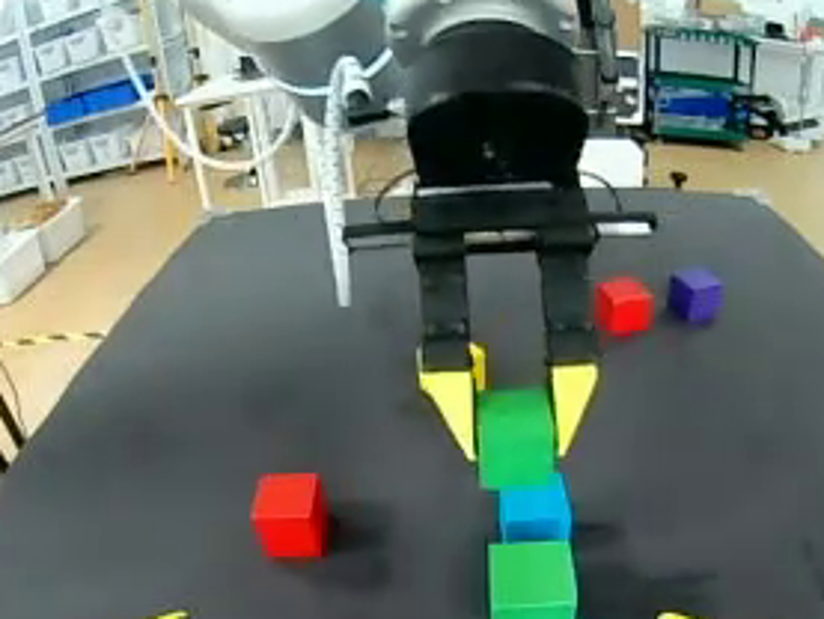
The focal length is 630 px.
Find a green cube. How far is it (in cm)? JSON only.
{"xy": [530, 575], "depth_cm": 21.8}
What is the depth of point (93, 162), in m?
4.00
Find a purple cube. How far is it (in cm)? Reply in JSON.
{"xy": [697, 293], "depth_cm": 44.0}
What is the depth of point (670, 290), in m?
0.47
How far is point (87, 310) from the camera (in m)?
2.30
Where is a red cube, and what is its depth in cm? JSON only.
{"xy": [293, 513], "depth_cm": 28.8}
